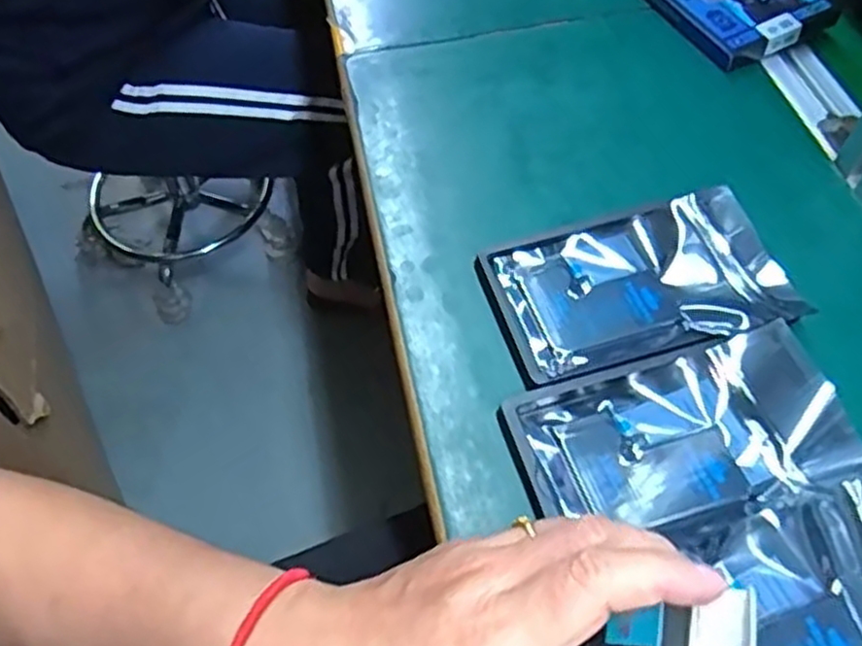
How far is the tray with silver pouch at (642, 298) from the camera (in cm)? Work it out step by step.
Endpoints: (500, 326), (767, 249)
Actual size ≈ 15.9 cm
Size in pixels = √((767 − 500)² + (326 − 249)²) = 278 px
Focal length ≈ 760 px
Depth = focal length × actual size / size in pixels = 760 × 15.9 / 278 = 43.5 cm
